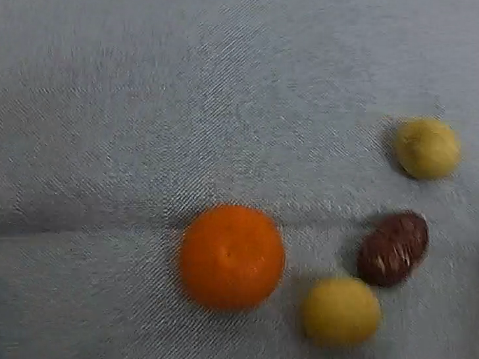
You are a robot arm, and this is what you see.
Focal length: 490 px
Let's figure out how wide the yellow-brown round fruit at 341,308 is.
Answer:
~2.7 centimetres
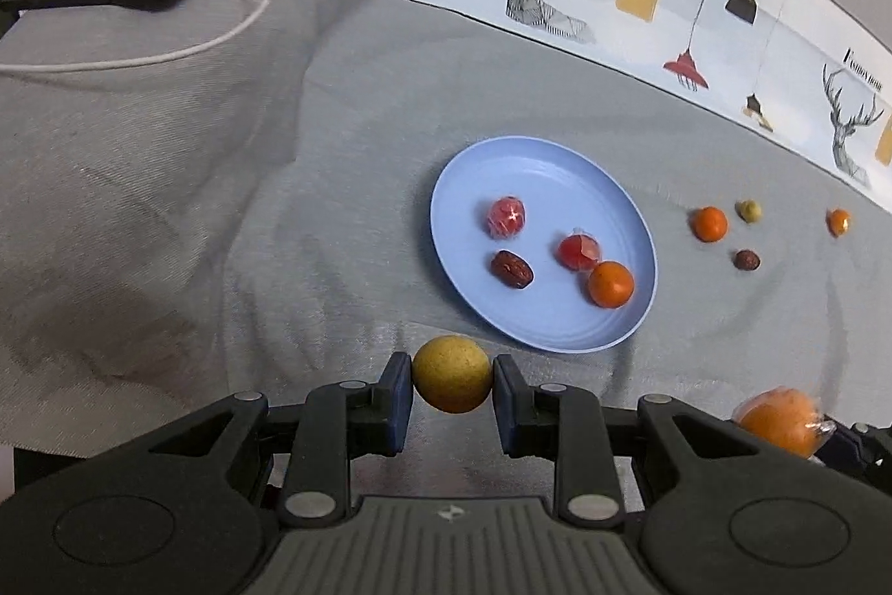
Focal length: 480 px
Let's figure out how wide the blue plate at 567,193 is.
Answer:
~19.7 centimetres
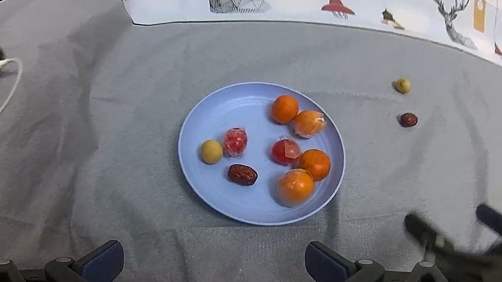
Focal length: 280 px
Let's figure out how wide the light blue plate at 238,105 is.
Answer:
~19.5 centimetres
